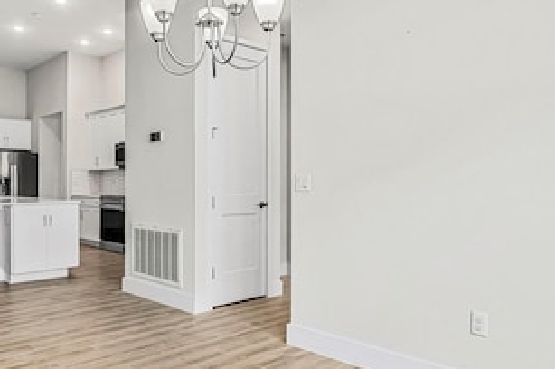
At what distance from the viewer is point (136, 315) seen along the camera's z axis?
4.01 meters

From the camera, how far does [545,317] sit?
99.4 inches

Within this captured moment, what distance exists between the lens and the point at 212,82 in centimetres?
426

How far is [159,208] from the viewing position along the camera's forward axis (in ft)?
14.8

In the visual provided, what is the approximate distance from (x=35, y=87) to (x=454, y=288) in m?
8.60

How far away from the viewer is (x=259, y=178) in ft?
15.6

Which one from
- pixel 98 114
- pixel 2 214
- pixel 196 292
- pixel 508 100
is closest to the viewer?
pixel 508 100

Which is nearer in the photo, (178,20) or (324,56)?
(324,56)

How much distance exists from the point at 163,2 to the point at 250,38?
2.57m

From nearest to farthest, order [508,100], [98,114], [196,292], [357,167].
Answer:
[508,100]
[357,167]
[196,292]
[98,114]

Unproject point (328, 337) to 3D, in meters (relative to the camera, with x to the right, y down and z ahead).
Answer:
(0.30, 0.98, 3.29)

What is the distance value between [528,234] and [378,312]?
0.94 metres

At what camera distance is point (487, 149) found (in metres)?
2.68

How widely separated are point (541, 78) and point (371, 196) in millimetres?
1045

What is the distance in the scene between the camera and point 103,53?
8.35m

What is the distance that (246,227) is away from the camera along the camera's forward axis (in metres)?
4.64

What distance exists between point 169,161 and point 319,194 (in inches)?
64.1

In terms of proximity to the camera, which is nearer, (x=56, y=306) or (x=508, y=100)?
(x=508, y=100)

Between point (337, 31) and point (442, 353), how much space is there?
1994mm

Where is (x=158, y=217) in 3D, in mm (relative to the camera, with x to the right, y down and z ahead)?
(-1104, 305, 4506)

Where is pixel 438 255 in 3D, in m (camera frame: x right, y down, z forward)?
(0.84, 0.38, 2.84)

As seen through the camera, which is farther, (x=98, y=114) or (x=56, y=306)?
(x=98, y=114)

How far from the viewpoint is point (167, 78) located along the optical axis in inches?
175
